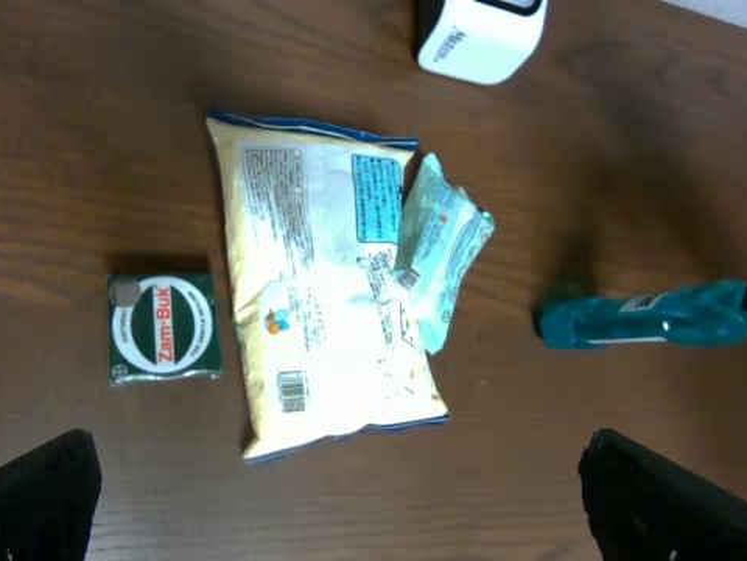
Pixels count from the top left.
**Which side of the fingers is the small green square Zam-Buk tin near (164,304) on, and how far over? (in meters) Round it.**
Left 0.10 m

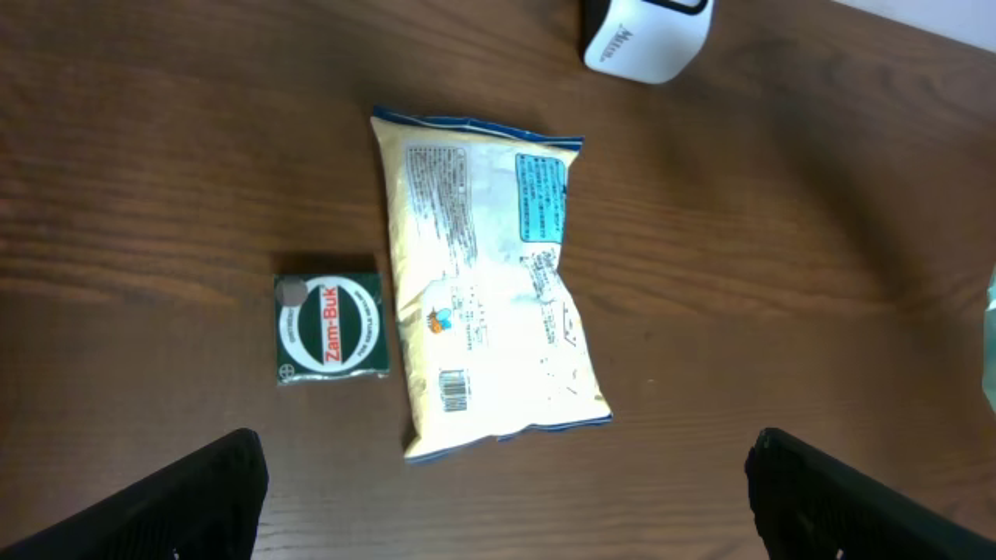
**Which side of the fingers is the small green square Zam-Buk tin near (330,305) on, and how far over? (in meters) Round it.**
Left 0.10 m

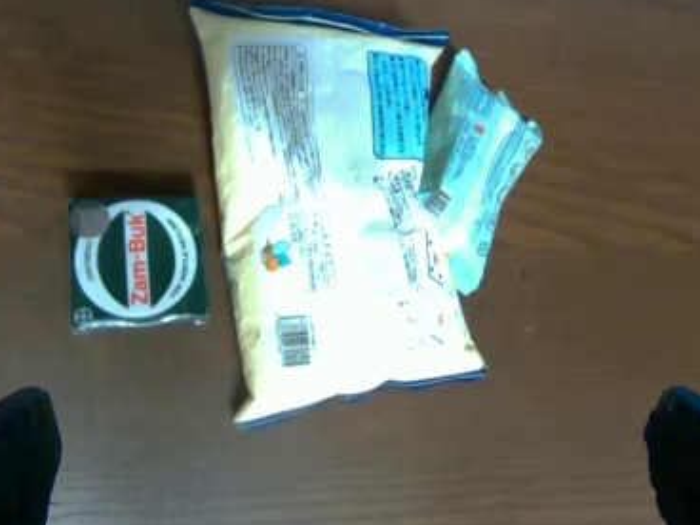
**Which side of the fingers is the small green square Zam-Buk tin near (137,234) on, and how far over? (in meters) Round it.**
Left 0.10 m

